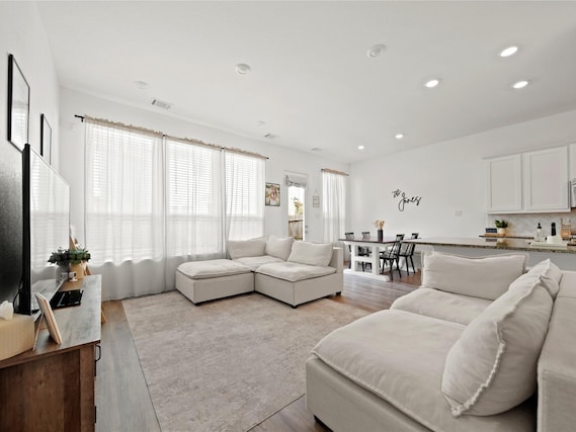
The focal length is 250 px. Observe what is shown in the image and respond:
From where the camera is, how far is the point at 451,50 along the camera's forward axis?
108 inches

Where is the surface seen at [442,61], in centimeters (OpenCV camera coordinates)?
(177, -177, 295)

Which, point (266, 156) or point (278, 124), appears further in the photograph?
point (266, 156)

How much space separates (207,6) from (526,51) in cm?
333

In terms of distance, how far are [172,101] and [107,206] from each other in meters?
1.84

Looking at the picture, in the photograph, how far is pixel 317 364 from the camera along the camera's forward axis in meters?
1.42

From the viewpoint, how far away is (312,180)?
6.81 metres

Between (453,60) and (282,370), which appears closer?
(282,370)

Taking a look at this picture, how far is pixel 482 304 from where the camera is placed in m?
2.00

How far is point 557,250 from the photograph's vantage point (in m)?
2.36

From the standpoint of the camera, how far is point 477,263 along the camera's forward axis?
225 cm

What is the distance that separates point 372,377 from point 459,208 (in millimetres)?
5833

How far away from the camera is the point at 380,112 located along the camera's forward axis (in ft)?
14.3

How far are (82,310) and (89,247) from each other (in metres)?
2.43

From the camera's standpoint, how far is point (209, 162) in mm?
4714

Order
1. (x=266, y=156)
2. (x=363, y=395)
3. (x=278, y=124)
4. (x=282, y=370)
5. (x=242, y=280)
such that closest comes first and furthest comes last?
(x=363, y=395)
(x=282, y=370)
(x=242, y=280)
(x=278, y=124)
(x=266, y=156)

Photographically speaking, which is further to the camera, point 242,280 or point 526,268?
point 242,280

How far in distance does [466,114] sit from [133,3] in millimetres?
4997

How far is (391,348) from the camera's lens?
1280 millimetres

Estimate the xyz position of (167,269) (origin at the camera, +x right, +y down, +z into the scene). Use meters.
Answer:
(-2.00, 0.89, 4.17)

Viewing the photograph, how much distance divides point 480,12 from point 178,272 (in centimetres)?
469

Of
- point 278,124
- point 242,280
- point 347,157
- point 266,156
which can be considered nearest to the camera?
point 242,280

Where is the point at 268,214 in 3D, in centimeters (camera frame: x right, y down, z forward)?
(-45, -2, 579)
